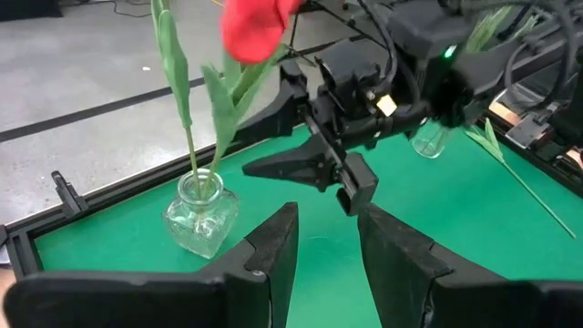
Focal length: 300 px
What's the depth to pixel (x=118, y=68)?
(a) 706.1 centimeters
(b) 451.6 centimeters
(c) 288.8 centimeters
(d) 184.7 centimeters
(d)
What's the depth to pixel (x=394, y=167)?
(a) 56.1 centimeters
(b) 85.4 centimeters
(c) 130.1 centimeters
(a)
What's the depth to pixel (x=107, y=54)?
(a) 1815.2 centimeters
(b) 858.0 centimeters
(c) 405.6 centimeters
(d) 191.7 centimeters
(d)
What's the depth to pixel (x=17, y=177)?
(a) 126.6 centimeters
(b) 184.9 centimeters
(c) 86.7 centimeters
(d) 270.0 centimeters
(a)
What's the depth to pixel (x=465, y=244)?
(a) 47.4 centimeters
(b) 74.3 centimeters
(a)
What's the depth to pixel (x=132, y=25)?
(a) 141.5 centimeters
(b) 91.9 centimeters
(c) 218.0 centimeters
(c)
